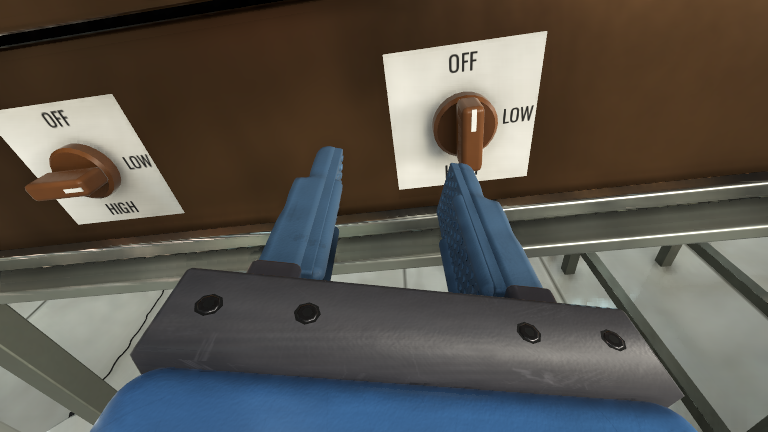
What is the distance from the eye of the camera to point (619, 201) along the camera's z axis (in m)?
0.22

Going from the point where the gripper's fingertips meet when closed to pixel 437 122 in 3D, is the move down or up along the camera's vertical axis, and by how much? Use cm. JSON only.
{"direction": "up", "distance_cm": 3.9}

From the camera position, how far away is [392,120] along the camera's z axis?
20.1 cm

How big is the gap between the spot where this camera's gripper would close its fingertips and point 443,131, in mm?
62

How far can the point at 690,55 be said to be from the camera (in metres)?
0.18

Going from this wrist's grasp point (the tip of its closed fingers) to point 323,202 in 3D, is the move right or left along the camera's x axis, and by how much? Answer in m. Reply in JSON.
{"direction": "left", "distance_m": 0.024}

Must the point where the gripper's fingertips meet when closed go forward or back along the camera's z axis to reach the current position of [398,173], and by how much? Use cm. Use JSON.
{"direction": "forward", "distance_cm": 7.0}

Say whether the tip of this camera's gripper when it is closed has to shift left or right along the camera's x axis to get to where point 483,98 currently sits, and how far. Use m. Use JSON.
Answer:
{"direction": "right", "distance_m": 0.052}

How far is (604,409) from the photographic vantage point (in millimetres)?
53

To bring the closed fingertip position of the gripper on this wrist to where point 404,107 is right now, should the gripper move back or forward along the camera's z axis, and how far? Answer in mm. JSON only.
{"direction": "forward", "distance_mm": 44}

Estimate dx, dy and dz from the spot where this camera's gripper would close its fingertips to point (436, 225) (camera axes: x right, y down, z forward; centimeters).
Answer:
(3.3, 2.3, 7.9)

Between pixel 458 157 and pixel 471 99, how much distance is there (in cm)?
3.3

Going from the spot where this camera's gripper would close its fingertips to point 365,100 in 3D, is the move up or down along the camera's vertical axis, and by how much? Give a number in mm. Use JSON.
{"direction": "up", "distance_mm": 53}

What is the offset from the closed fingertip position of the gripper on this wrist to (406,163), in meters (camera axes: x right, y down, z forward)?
(0.011, -0.019, 0.066)

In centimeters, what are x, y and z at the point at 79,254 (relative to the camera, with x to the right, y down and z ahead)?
(-23.5, 3.0, 25.1)

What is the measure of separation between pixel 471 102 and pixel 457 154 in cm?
3.3

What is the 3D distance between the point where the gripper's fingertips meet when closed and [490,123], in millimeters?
79

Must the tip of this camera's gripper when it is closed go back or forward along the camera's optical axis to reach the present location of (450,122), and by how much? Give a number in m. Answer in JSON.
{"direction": "forward", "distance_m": 0.037}

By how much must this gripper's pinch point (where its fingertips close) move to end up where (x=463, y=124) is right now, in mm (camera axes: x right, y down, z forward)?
(38, -32, 18)

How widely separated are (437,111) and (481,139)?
3.4 centimetres
